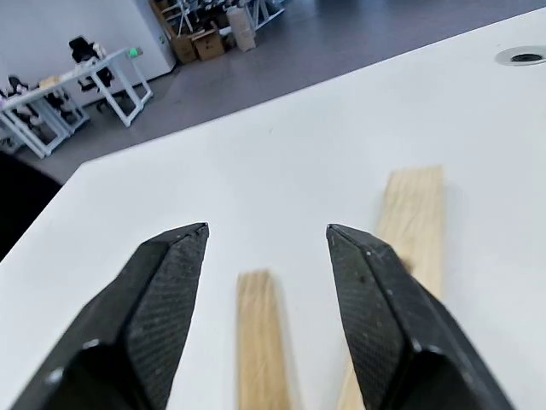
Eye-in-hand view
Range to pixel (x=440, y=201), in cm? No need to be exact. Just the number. 17
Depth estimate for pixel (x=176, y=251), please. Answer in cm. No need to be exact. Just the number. 7
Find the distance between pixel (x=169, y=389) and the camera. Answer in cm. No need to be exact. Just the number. 7
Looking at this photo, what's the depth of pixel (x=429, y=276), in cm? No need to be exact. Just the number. 14
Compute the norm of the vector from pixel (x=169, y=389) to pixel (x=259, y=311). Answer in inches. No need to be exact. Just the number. 4
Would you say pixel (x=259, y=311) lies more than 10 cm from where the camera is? Yes.
